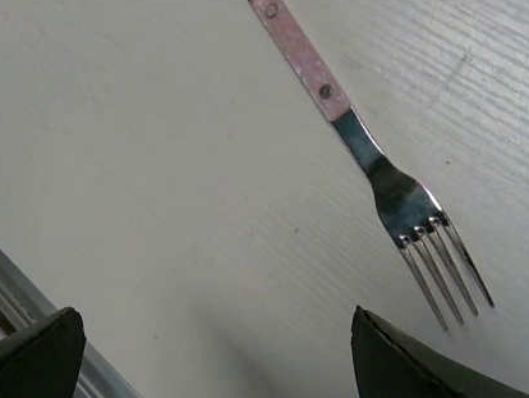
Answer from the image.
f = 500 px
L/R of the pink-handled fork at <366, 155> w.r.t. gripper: right
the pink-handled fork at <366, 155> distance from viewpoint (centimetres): 21.9
